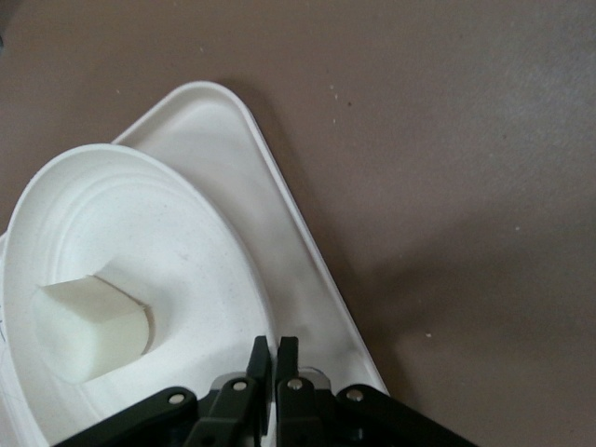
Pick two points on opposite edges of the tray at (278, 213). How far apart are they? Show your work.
Physical size ~ 16.0 cm
Edges: (160, 101), (362, 340)
Apparent size = sqrt((362 - 160)**2 + (340 - 101)**2) = 313 px
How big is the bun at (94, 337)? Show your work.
Physical size ~ 5.1 cm
Edges: (81, 278), (103, 374)
Apparent size = sqrt((103 - 81)**2 + (374 - 278)**2) = 98 px
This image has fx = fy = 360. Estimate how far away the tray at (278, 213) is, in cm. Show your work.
Distance = focal length * physical size / apparent size = 360 * 16.0 / 313 = 18.4 cm
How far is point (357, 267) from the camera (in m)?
0.17
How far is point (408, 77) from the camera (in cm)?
15.3
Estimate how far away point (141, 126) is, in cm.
19.9
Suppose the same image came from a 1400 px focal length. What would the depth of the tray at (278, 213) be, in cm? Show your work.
Distance = focal length * physical size / apparent size = 1400 * 16.0 / 313 = 71.6 cm
